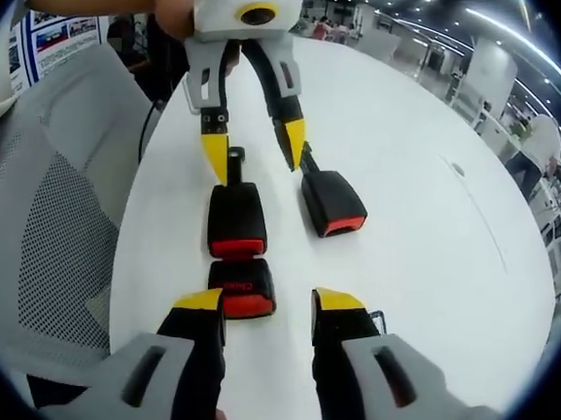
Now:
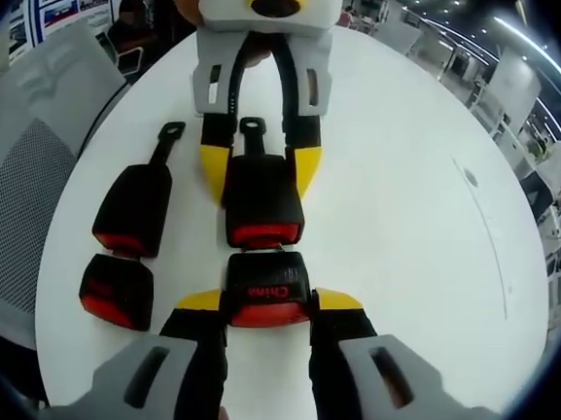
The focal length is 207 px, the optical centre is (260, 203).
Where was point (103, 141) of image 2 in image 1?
[157, 164]
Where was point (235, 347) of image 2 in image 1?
hidden
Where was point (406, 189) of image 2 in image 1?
[412, 185]
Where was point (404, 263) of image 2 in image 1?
[421, 237]
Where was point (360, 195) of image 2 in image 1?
[383, 194]
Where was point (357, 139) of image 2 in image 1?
[372, 153]
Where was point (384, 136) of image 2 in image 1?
[390, 148]
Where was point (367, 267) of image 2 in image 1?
[399, 241]
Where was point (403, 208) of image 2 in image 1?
[412, 200]
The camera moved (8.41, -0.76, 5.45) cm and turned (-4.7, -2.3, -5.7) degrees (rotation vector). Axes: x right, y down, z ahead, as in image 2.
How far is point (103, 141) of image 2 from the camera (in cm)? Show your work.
In image 1: (157, 164)
Lens distortion: too large to triangulate
Estimated depth ~ 21.1 cm
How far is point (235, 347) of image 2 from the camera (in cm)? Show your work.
In image 1: hidden, so can't triangulate
Estimated depth ~ 11.3 cm
